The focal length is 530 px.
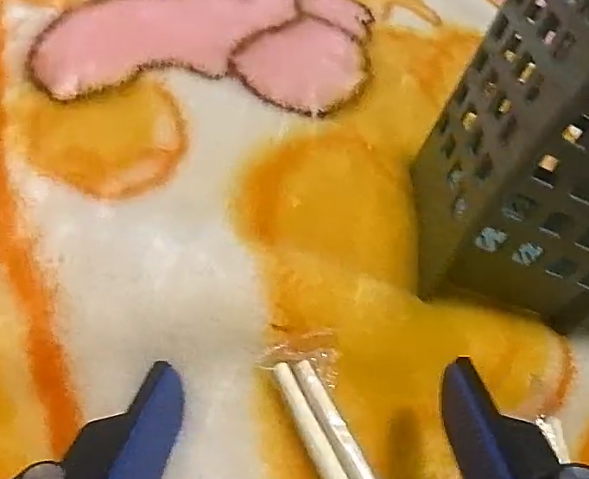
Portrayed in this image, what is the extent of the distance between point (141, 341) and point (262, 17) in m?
0.172

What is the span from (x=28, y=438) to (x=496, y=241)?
0.130m

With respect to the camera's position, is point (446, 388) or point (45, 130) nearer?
point (446, 388)

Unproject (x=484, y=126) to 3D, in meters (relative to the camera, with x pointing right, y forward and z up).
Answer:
(0.056, 0.149, 0.034)

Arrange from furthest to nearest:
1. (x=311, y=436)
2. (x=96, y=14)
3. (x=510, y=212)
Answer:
1. (x=96, y=14)
2. (x=510, y=212)
3. (x=311, y=436)

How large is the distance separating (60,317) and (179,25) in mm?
142

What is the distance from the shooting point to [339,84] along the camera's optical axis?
0.713 ft

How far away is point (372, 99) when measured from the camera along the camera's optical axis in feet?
0.719

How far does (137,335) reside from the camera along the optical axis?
0.119 meters

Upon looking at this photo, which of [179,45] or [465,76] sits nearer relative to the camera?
[465,76]

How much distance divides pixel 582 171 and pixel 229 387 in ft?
0.339

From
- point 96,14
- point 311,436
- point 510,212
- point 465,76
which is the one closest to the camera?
point 311,436

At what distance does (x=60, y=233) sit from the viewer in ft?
0.422

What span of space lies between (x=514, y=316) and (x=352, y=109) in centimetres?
10.2

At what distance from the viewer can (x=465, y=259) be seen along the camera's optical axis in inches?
5.92

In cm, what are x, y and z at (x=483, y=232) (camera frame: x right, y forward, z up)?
(5.2, 14.2, 0.2)

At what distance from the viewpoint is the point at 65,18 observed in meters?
0.186

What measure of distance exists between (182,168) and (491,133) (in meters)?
0.091

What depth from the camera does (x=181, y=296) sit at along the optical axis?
0.130 m

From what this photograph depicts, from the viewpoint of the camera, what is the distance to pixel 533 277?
15.4cm

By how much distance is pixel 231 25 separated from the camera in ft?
0.722

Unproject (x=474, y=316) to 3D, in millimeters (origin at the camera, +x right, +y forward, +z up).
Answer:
(55, 155, -23)

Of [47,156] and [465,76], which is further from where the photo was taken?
[465,76]
